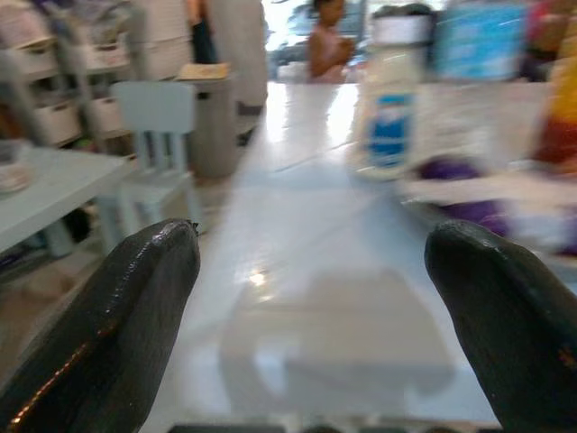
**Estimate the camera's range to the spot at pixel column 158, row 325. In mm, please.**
about 73 millimeters

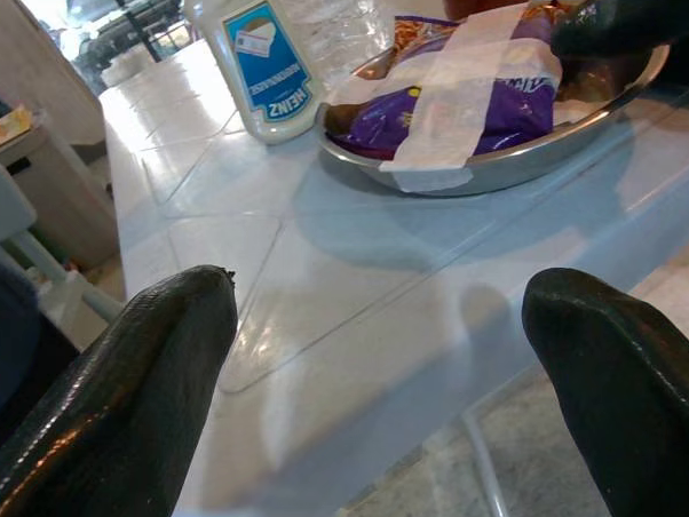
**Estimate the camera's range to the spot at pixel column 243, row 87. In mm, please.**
about 292 millimeters

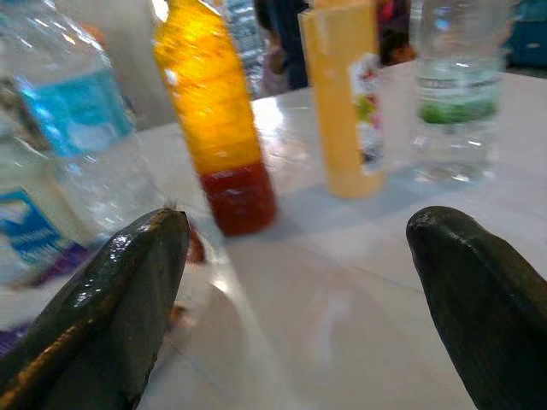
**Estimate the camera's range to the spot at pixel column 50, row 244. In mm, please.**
about 280 millimeters

